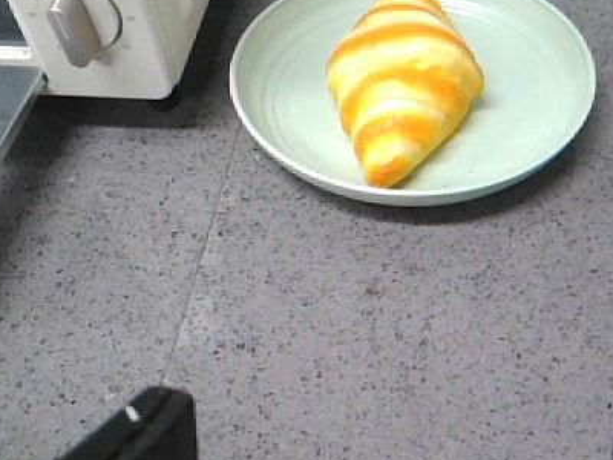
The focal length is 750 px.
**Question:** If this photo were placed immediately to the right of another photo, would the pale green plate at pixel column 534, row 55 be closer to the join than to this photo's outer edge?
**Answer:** no

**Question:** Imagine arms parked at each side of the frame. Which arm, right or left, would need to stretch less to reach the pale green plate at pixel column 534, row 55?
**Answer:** right

